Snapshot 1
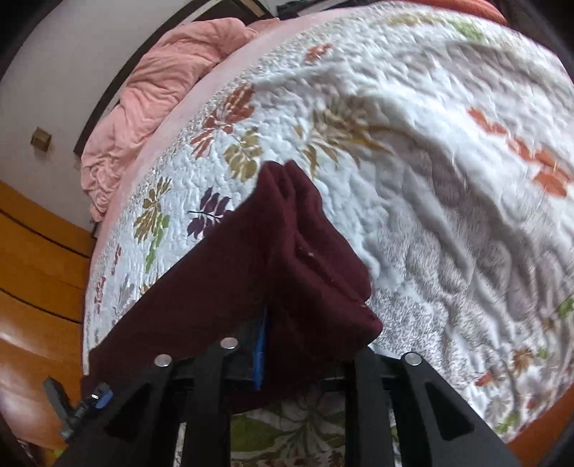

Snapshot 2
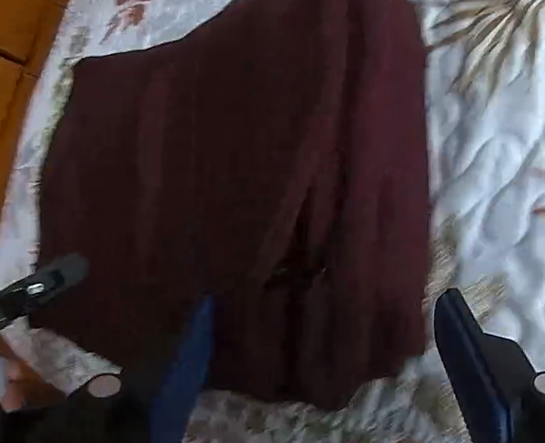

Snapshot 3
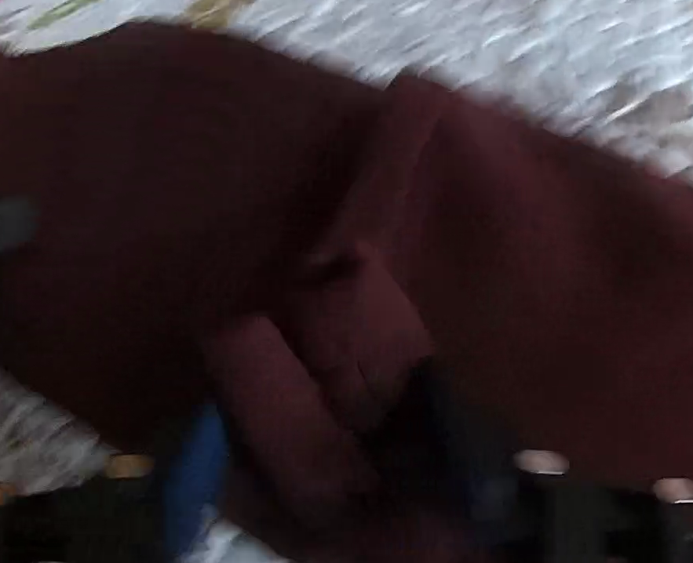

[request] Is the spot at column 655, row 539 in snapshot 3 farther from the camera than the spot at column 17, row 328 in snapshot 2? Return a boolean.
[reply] False
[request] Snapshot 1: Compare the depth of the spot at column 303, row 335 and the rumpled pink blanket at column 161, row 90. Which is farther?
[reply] The rumpled pink blanket at column 161, row 90
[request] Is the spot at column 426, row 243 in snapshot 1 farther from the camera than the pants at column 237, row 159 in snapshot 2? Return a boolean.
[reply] False
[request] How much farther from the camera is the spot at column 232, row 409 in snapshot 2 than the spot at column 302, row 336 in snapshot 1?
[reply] 0.113 metres
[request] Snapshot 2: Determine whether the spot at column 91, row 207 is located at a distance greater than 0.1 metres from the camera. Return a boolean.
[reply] True
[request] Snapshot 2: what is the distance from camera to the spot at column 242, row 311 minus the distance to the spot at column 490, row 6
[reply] -0.022 metres
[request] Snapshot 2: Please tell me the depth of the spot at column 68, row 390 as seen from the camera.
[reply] 0.362 metres
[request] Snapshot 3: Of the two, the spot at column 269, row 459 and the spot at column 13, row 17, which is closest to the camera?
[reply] The spot at column 269, row 459
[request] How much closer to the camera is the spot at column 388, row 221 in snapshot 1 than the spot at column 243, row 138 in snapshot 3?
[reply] 0.084 metres
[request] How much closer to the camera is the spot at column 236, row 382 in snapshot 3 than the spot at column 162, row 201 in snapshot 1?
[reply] 0.202 metres
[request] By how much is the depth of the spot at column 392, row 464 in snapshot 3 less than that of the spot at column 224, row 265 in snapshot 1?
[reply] 0.039 metres
